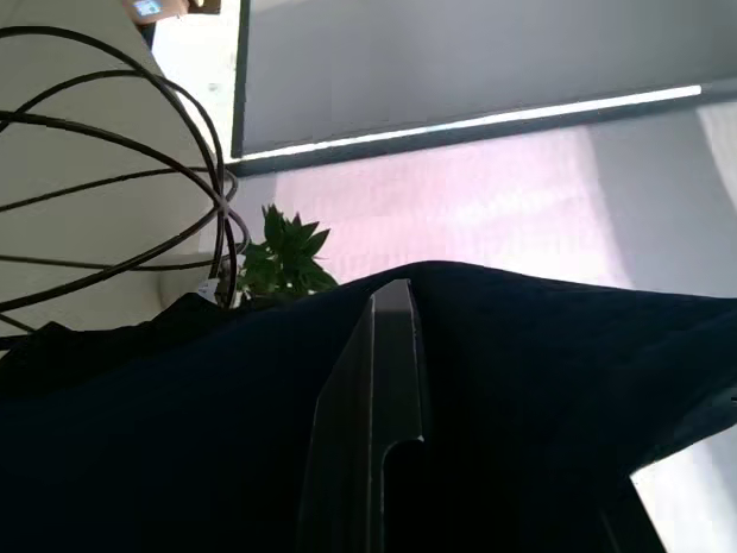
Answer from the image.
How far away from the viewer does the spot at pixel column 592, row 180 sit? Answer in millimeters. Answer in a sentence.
The depth of the spot at pixel column 592, row 180 is 1015 millimeters.
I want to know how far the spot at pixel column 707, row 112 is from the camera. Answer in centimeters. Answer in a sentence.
In camera coordinates, the spot at pixel column 707, row 112 has a depth of 101.6 centimeters.
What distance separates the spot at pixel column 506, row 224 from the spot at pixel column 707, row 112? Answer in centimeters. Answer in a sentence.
The spot at pixel column 707, row 112 lies at a distance from the spot at pixel column 506, row 224 of about 50.5 centimeters.
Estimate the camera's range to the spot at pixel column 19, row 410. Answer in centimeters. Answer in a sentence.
Measured from the camera, the spot at pixel column 19, row 410 is 15.8 centimeters away.
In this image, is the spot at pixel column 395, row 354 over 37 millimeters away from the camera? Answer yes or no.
Yes.
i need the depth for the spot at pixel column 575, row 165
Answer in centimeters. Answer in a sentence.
In this image, the depth of the spot at pixel column 575, row 165 is roughly 103.1 centimeters.
